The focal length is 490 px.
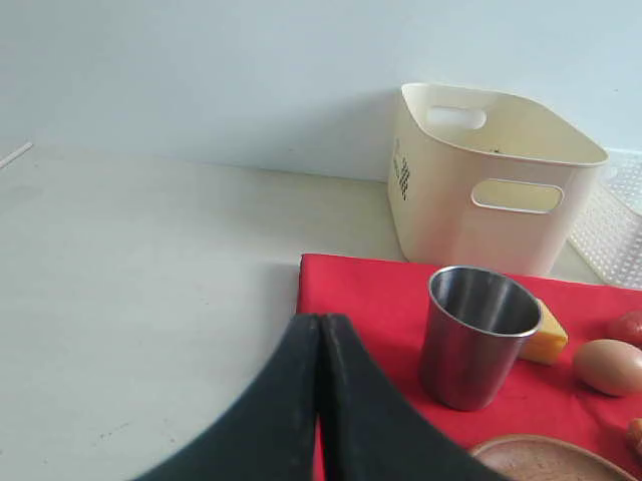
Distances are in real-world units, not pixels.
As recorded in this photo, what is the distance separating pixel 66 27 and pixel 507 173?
54.0 cm

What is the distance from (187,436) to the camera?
326 millimetres

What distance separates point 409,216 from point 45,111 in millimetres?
502

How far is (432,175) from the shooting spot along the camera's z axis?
0.48 meters

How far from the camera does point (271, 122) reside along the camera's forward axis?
2.176 feet

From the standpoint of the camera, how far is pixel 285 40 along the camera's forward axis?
609mm

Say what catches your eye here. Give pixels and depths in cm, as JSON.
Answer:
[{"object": "cup", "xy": [474, 337], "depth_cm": 31.2}]

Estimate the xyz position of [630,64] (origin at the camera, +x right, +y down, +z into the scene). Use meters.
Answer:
(0.383, -0.189, 0.613)

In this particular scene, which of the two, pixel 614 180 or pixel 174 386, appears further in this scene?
pixel 614 180

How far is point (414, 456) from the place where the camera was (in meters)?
0.06

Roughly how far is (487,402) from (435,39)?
43.1 centimetres

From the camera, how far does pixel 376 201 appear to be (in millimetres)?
655

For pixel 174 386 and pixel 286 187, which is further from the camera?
pixel 286 187

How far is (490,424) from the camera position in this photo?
0.34 metres

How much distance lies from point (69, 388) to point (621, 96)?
68.4 cm

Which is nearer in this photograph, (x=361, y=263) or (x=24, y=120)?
(x=361, y=263)

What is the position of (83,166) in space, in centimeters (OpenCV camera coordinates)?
(-30.6, -6.7, 64.7)

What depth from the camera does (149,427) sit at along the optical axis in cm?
32.9
